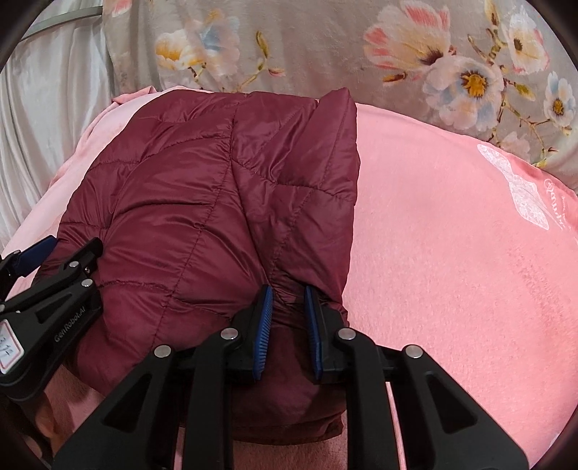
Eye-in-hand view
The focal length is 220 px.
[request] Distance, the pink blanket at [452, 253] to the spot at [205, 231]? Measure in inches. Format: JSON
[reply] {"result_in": 8.1}
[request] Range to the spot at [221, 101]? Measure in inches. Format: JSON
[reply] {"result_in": 7.1}
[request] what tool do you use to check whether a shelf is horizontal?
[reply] a spirit level
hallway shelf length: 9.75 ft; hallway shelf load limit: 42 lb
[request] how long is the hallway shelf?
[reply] 9.75 ft
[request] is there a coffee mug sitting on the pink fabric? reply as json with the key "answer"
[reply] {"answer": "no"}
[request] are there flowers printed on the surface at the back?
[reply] yes, there are
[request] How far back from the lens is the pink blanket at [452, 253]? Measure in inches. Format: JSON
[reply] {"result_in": 6.6}
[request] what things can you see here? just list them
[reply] a maroon quilted item, pink fabric, a floral-print surface, pale grey draped fabric, black gripper parts
